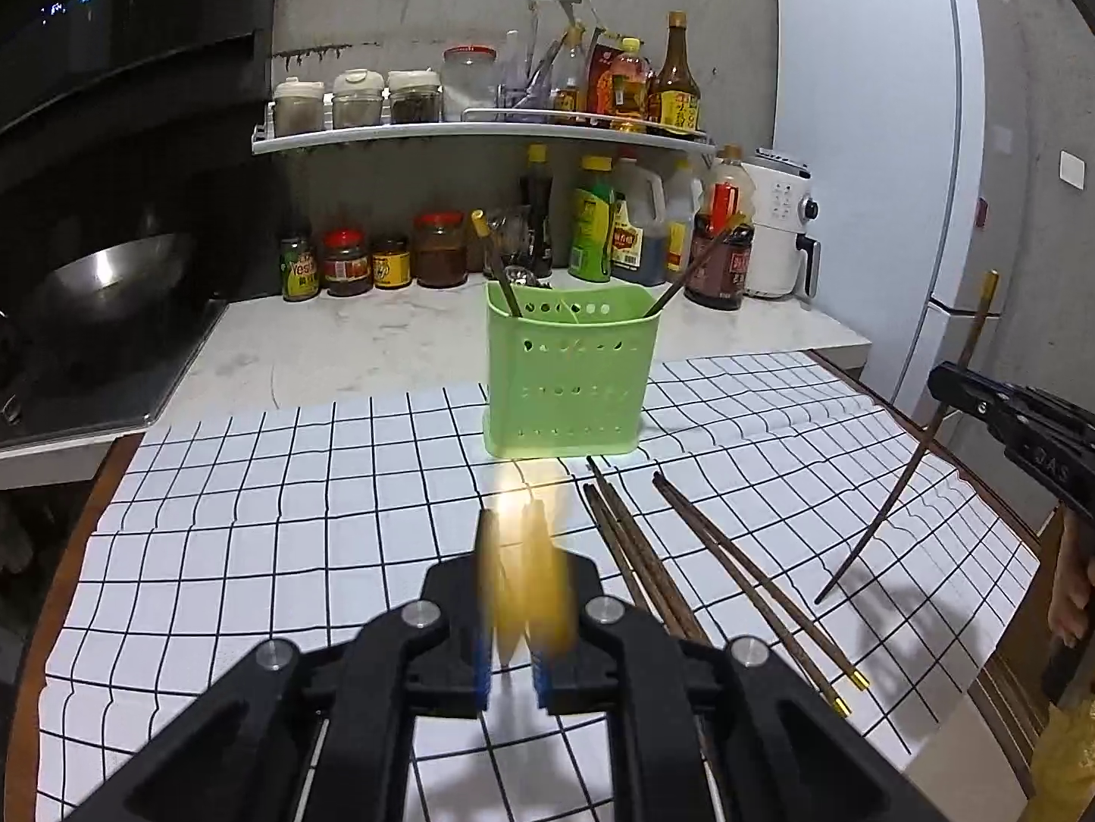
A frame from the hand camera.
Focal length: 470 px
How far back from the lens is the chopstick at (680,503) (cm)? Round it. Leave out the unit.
35

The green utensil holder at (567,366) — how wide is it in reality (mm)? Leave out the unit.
132

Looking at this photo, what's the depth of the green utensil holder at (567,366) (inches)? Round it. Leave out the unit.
14

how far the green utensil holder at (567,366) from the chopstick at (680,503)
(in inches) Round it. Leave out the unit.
6

